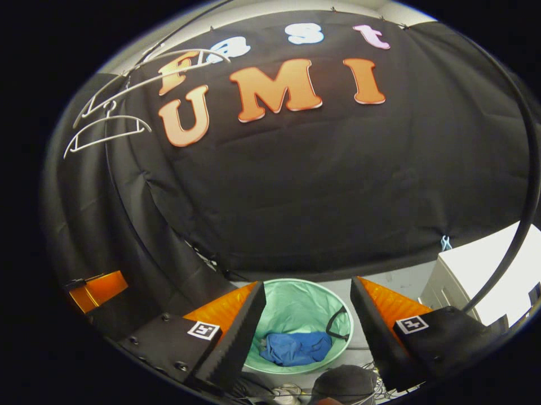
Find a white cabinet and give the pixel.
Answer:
(481,275)

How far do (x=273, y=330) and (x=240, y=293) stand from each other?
66.9 centimetres

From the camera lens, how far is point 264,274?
46.51 inches

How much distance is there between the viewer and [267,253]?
1.062 metres

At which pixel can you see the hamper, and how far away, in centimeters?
(292, 301), 56.6 centimeters

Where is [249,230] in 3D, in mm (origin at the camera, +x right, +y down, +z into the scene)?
(-118, 176, 996)

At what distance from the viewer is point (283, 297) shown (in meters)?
0.561

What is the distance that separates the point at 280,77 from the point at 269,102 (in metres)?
0.151

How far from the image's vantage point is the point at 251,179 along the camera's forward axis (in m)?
0.854

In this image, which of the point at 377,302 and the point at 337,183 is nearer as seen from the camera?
the point at 377,302

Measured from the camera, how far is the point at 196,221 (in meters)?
1.065

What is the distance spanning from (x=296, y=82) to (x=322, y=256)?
3.508ft

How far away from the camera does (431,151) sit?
624 millimetres

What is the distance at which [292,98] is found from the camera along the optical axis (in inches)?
25.80

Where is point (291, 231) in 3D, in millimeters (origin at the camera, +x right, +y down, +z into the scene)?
(112, 177, 953)

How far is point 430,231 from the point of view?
0.806 m

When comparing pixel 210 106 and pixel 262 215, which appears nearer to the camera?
pixel 210 106

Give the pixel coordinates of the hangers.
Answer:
(110, 126)

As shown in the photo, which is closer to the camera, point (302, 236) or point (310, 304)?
point (310, 304)

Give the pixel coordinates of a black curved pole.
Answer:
(534, 185)

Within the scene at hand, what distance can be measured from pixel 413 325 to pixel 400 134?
0.921 meters
